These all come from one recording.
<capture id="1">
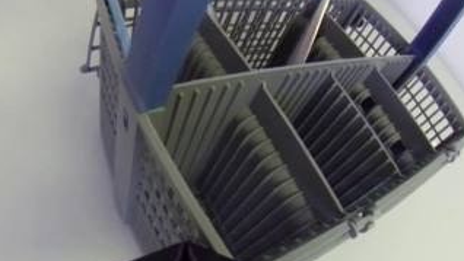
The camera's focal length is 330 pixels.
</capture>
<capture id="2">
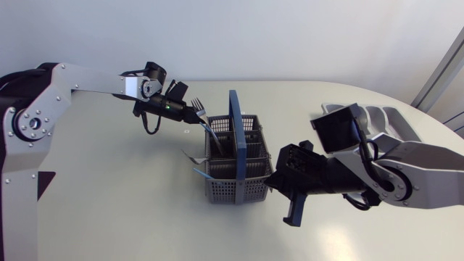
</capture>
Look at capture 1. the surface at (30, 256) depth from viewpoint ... 6.6 inches
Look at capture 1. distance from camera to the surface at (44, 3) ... 11.9 inches
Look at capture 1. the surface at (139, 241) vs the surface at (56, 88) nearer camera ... the surface at (139, 241)
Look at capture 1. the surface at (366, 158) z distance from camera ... 7.7 inches
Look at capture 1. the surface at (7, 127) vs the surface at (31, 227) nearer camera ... the surface at (31, 227)
